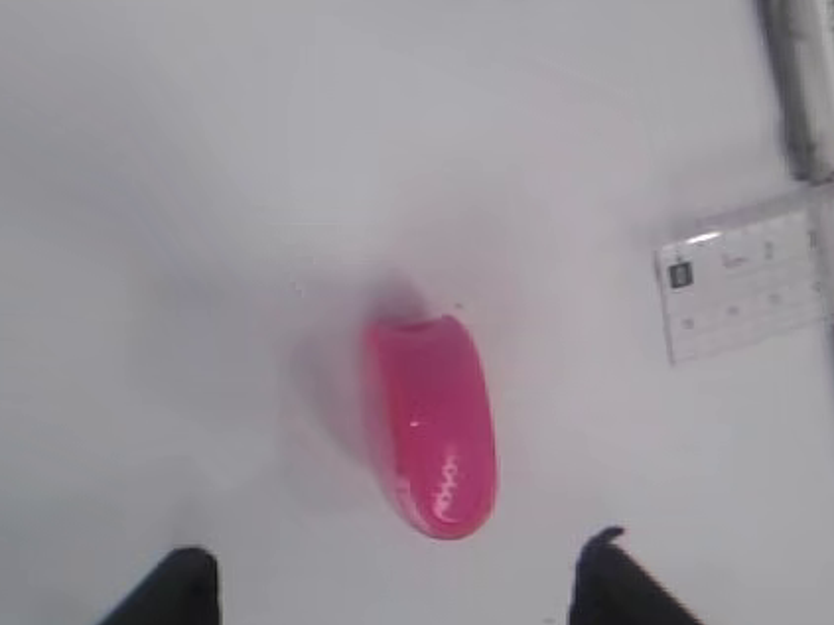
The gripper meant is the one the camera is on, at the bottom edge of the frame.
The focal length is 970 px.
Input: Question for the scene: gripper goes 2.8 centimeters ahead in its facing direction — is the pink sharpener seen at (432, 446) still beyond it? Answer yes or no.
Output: yes
